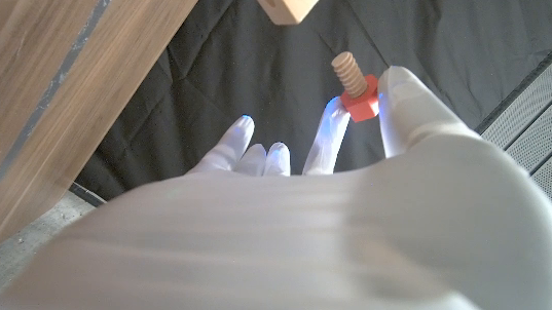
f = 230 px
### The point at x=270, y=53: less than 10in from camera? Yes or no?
no

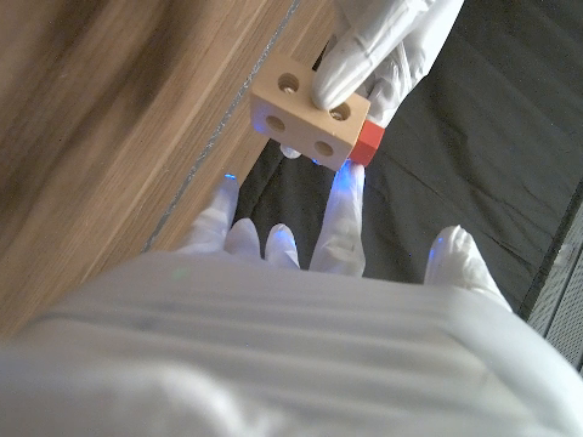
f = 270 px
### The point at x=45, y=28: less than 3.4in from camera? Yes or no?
no

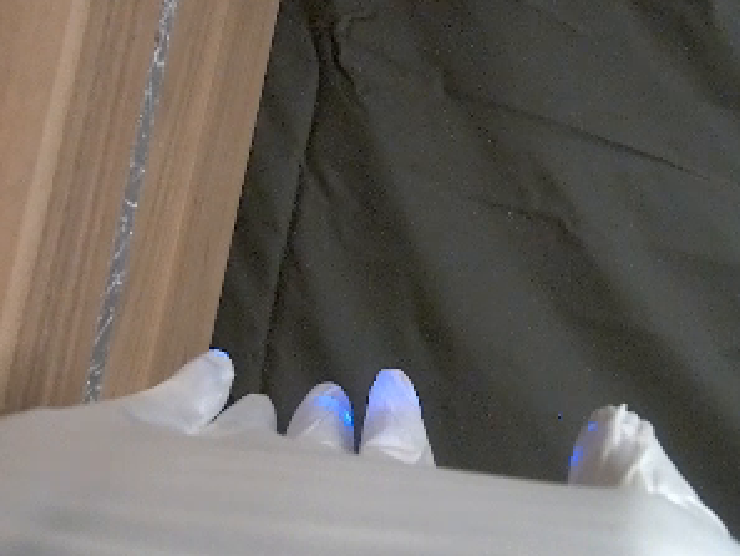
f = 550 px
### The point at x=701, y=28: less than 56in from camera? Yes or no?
yes

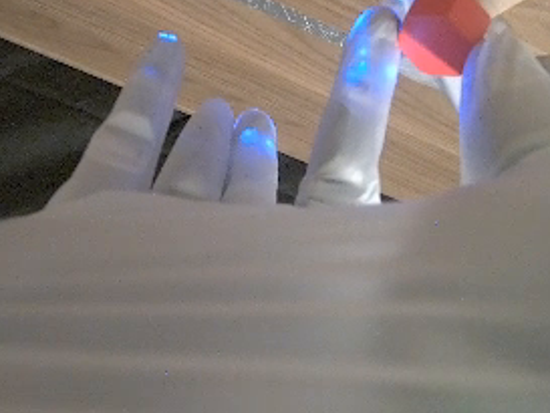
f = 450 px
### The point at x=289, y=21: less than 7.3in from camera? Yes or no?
no

